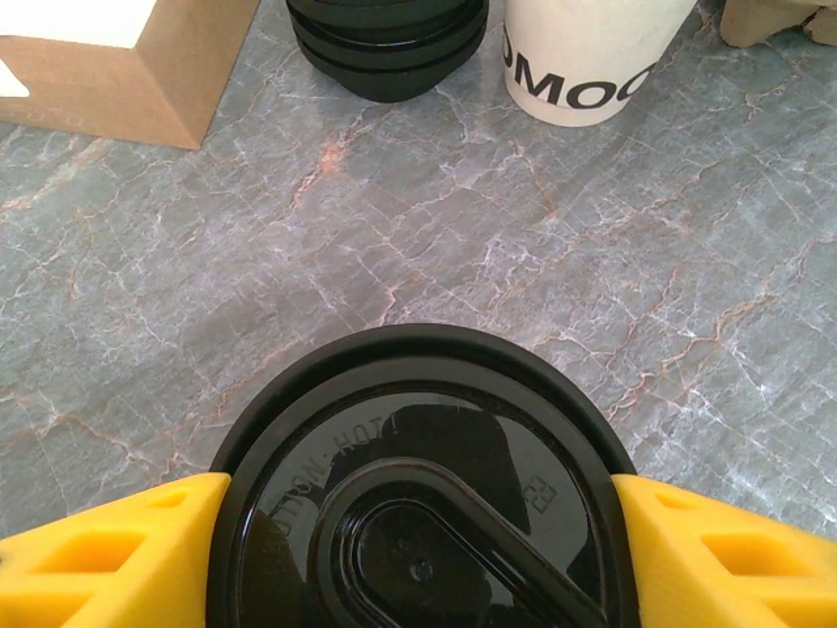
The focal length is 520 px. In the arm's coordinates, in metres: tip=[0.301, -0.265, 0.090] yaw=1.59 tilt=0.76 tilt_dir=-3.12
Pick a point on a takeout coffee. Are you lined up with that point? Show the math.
Takeout coffee: at (421, 523)
Going straight down, the gripper lands at: (418, 505)
Gap right in the image: about 0.001 m
Gap up in the image: about -0.003 m
Image right, in the arm's axes = (cos(yaw), sin(yaw)) = (cos(1.59), sin(1.59)) = (-0.019, 1.000)
Image up, in the arm's axes = (-sin(yaw), cos(yaw)) = (-1.000, -0.019)
Move = gap right * image right + gap up * image up = 0.001 * (-0.019, 1.000) + (-0.003) * (-1.000, -0.019) = (0.003, 0.001) m
Target = tip + move = (0.301, -0.265) + (0.003, 0.001) = (0.304, -0.264) m
Length of the move = sqrt(0.003^2 + 0.001^2) = 0.003 m
Lined up (within 0.02 m)? 0.003 < 0.02, so yes
